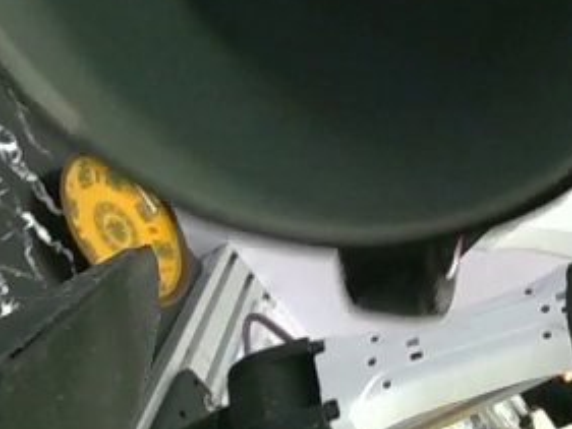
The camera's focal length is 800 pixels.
The spot at pixel <41, 139> and the spot at pixel <397, 64>: which of them is farther from the lens? Use a full sentence. Answer: Between the spot at pixel <41, 139> and the spot at pixel <397, 64>, the one lying at greater depth is the spot at pixel <41, 139>.
The spot at pixel <41, 194> and the spot at pixel <106, 310>: which of them is farther from the lens? Use a full sentence. Answer: Between the spot at pixel <41, 194> and the spot at pixel <106, 310>, the one lying at greater depth is the spot at pixel <41, 194>.
In this image, is the spot at pixel <481, 190> over 200 mm away from the camera? Answer yes or no. Answer: No.
Along the viewing direction, how far away is the spot at pixel <353, 244>? (Unit: millimeters) Use a full sentence. Answer: The distance between the camera and the spot at pixel <353, 244> comes out to 106 mm.
Need depth of the spot at pixel <58, 90> from the camera. (Unit: millimeters) Use a full sentence. Answer: The z-distance from the camera to the spot at pixel <58, 90> is 101 mm.
Based on this photo, what's the distance between the spot at pixel <481, 190> and the spot at pixel <41, 194>? (Unit: millimeters) Reply in plain English. Answer: Straight-line distance, the spot at pixel <481, 190> to the spot at pixel <41, 194>: 592 mm.
